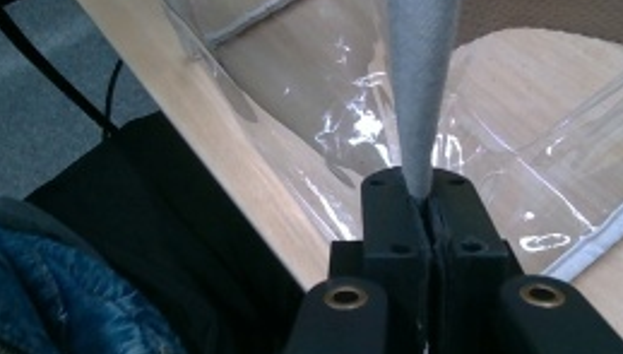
Now find how far the surface at (95, 49) is from the surface at (114, 97).
21.0 cm
i need the depth for the surface at (400, 323)
It's 7.7 cm away.
please estimate depth for the surface at (155, 237)
It's roughly 35.2 cm from the lens.
please estimate depth for the surface at (475, 201)
Somewhere near 9.2 cm.
Between the surface at (95, 49) and the surface at (297, 44), which is further from where the shot was taken?
It's the surface at (95, 49).
Camera-to-surface at (520, 87) range?
26.7 cm from the camera.
So how far is the surface at (297, 44) from the surface at (475, 201)?
25.0 cm or so.
Give an estimate of the distance between the surface at (155, 237) and the surface at (520, 87).
Approximately 24.3 cm.
